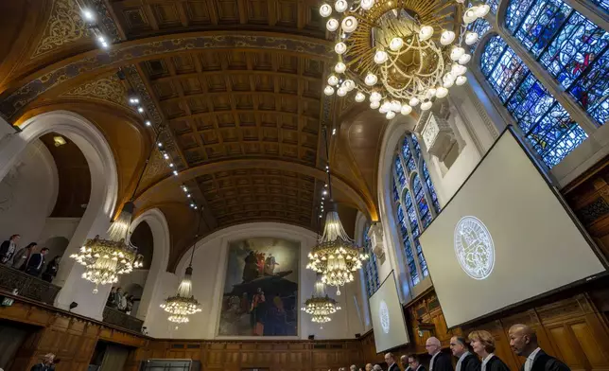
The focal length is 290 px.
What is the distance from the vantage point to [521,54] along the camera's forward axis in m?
4.21

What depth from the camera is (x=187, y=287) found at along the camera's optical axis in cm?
1318

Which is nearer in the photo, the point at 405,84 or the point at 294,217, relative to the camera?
the point at 405,84

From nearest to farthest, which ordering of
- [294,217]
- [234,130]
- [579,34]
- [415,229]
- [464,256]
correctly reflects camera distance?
[579,34] → [464,256] → [415,229] → [234,130] → [294,217]

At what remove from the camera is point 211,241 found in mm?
18203

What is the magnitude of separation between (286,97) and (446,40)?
24.2 ft

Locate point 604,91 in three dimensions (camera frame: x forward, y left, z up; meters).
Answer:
(3.15, -3.32, 1.04)

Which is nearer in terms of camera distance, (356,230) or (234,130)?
(234,130)

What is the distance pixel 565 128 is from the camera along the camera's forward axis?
144 inches

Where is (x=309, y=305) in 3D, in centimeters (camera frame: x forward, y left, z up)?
(1227, -22, -515)

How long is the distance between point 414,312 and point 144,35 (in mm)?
10539

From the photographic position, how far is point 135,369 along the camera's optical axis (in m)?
13.4

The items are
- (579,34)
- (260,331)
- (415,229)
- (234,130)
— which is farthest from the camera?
(260,331)

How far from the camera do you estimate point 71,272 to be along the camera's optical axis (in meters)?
9.31

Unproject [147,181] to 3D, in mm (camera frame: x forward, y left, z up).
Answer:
(11805, 6516, 176)

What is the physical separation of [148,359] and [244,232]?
8.08m

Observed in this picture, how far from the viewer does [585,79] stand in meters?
3.37

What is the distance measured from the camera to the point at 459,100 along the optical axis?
5.54 meters

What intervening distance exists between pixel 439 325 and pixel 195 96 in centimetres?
996

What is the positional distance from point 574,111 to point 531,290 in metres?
2.26

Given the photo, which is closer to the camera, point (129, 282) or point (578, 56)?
point (578, 56)

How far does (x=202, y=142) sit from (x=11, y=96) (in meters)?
5.92

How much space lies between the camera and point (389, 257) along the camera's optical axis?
968 cm
